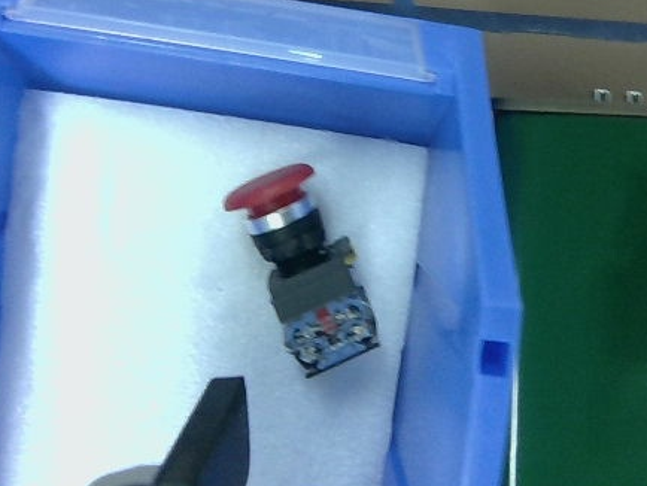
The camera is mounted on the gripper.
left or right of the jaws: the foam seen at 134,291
left
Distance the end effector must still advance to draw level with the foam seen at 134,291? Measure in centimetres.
12.2cm
